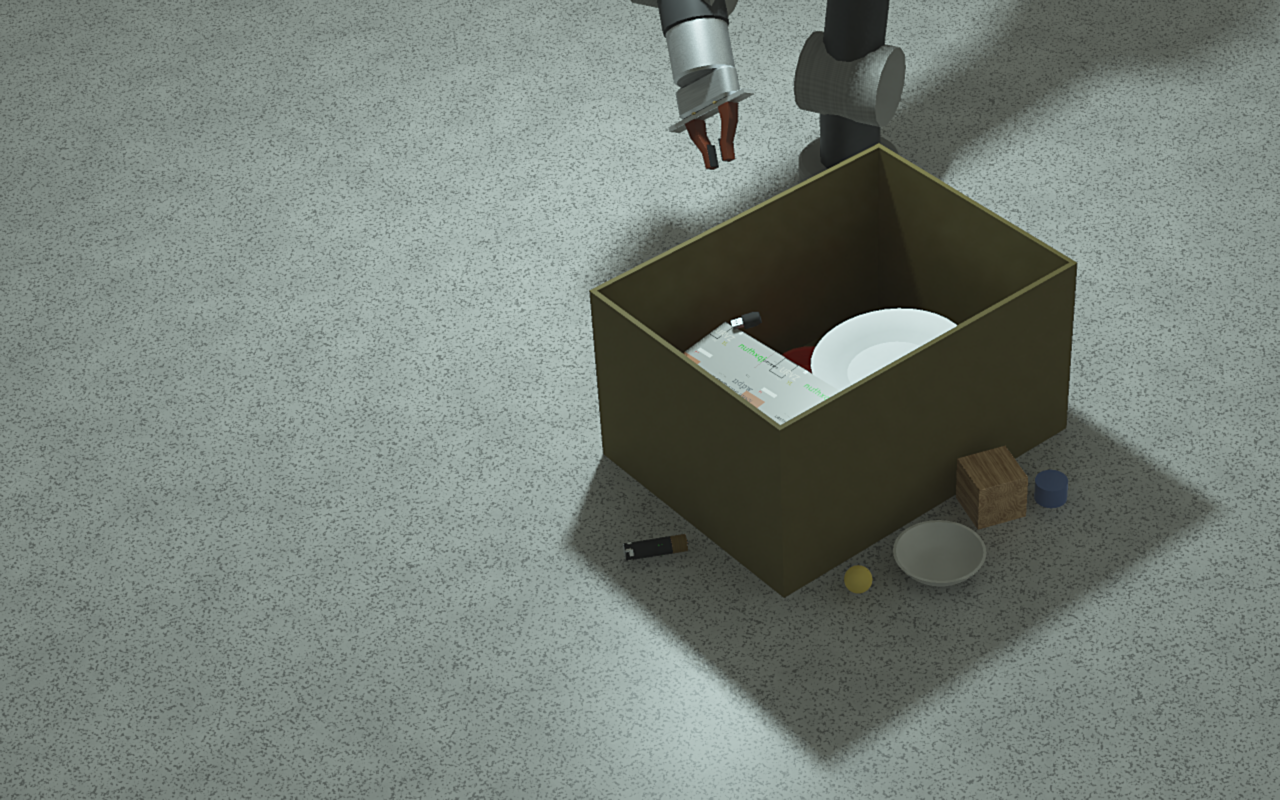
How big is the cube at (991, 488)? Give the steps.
Physical size ≈ 7.4 cm
Edges: (982, 452), (1001, 522)
Size in the image = sqrt((1001 - 982)^2 + (522 - 452)^2) = 73 px
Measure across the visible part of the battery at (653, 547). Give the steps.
Physical size ≈ 6.6 cm
Edges: (624, 552), (687, 542)
Size in the image = sqrt((687 - 624)^2 + (552 - 542)^2) = 64 px
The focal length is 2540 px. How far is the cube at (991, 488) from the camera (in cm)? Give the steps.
Depth = focal length * physical size / size in the image = 2540 * 7.4 / 73 = 257.5 cm
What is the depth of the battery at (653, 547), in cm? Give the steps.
Depth = focal length * physical size / size in the image = 2540 * 6.6 / 64 = 261.9 cm
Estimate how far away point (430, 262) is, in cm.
303.2
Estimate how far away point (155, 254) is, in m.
3.076
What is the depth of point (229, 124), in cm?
329.4
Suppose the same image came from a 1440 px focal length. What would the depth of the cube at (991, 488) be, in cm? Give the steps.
Depth = focal length * physical size / size in the image = 1440 * 7.4 / 73 = 146.0 cm
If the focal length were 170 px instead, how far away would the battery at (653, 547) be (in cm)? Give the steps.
Depth = focal length * physical size / size in the image = 170 * 6.6 / 64 = 17.5 cm
